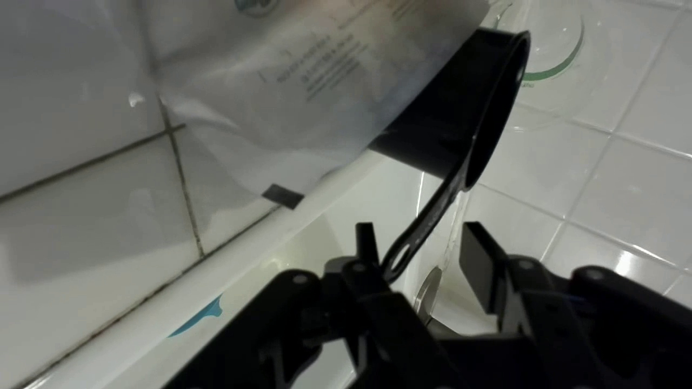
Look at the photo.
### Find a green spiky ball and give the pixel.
I can't see the green spiky ball here.

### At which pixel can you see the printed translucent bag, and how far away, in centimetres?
(281, 87), 14.1 centimeters

